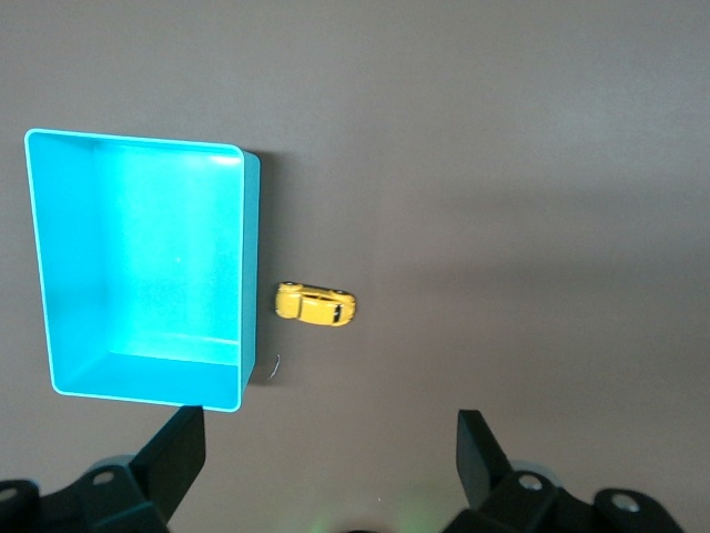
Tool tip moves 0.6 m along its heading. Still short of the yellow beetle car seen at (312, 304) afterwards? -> No
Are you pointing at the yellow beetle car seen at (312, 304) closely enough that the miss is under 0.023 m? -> No
